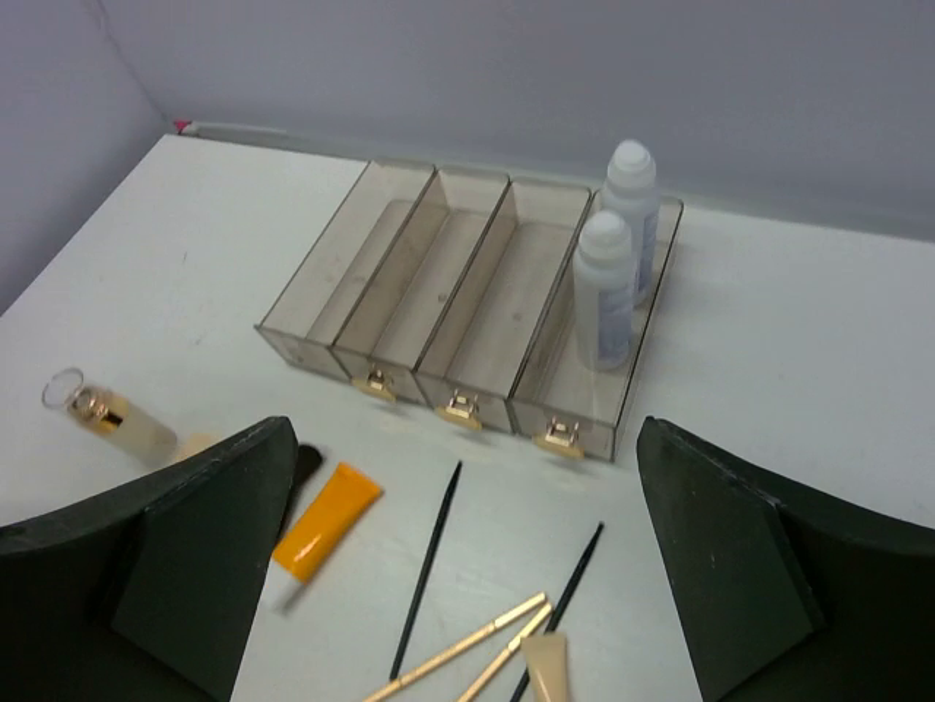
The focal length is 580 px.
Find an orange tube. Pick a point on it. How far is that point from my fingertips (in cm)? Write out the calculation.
Where the fingertips would meet: pixel (462, 429), depth: about 14.9 cm
Orange tube: pixel (348, 490), depth: about 45.9 cm
Ahead = object depth - fingertip depth = 45.9 - 14.9 = 31.0 cm
Right of the fingertips: about -9.1 cm
Down from the fingertips: about 9.2 cm
Distance = sqrt(ahead^2 + right^2 + down^2) = sqrt(31.0^2 + (-9.1)^2 + 9.2^2) = 33.6 cm
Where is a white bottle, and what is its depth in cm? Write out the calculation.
Pixel: (602, 263)
Opposite edges: (574, 290), (633, 290)
Apparent span = 633 - 574 = 59 px
Actual span: about 4.0 cm
Depth = focal length * actual span / apparent span = 580 * 4.0 / 59 = 39.3 cm
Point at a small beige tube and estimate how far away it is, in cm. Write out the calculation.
Pixel: (544, 650)
Opposite edges: (527, 669), (565, 667)
Apparent span = sqrt((565 - 527)^2 + (669 - 667)^2) = 38 px
Actual span: about 2.4 cm
Depth = focal length * actual span / apparent span = 580 * 2.4 / 38 = 36.6 cm
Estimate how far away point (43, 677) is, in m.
0.066
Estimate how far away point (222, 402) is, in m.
0.544
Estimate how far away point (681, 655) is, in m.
0.363
